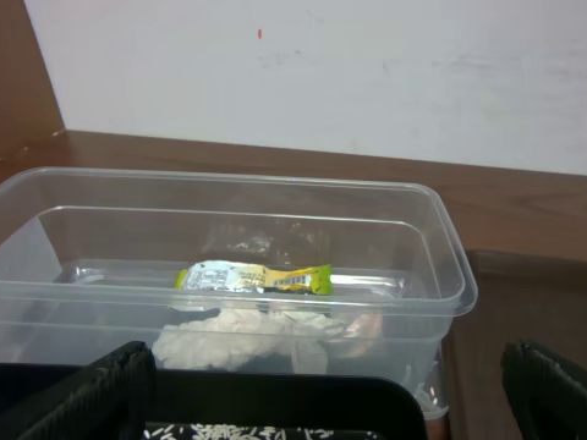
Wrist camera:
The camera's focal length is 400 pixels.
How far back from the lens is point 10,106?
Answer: 61.3cm
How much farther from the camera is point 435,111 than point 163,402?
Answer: 29.7cm
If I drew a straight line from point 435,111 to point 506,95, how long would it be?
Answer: 9.4cm
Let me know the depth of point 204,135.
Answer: 65.7cm
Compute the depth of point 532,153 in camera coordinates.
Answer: 54.1cm
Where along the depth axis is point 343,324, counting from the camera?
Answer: 22.8cm
